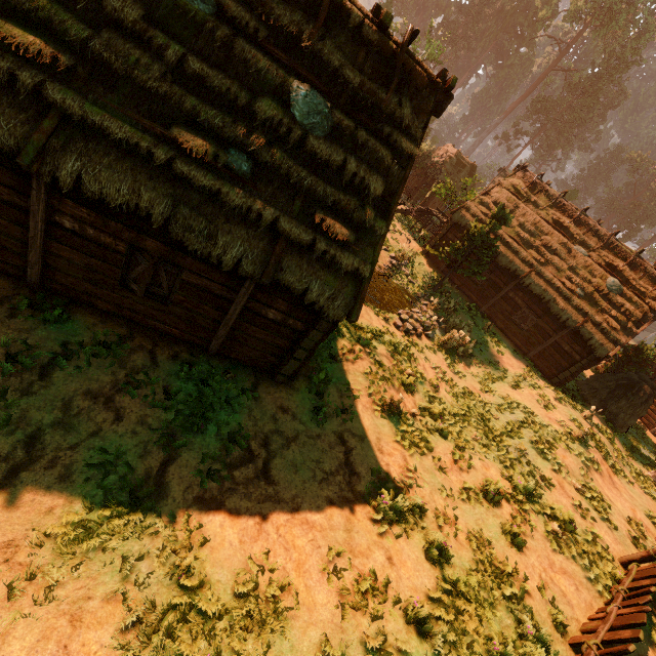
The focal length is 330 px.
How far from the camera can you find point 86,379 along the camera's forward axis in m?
6.51

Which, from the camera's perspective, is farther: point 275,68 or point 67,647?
point 275,68

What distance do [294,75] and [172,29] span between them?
228cm

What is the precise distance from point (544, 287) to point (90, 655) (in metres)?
23.0

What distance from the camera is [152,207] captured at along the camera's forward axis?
5836 mm

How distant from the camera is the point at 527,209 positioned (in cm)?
2145

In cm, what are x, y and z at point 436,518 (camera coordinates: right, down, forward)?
(257, 451, 779)

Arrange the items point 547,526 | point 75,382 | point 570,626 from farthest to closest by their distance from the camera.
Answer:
point 547,526 > point 570,626 > point 75,382

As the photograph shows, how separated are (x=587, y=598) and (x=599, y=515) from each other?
143 inches

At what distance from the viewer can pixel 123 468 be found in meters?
5.87

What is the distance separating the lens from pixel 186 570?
16.5ft

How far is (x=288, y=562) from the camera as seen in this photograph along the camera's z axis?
18.9ft

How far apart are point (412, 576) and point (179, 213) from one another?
7.97m

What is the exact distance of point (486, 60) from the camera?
67.3 meters

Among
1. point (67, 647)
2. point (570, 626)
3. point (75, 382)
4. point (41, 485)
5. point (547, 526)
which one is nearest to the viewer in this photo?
point (67, 647)

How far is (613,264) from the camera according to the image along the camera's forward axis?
775 inches

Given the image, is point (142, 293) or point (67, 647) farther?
point (142, 293)

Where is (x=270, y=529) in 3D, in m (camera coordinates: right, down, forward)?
(-1.09, 3.79, 6.18)

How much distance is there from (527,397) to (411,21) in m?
80.3

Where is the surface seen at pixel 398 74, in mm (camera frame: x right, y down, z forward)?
(1626, -5876, 7598)

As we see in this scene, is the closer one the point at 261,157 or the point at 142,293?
the point at 261,157

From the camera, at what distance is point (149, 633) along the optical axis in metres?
4.28

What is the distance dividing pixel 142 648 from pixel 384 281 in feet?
59.0
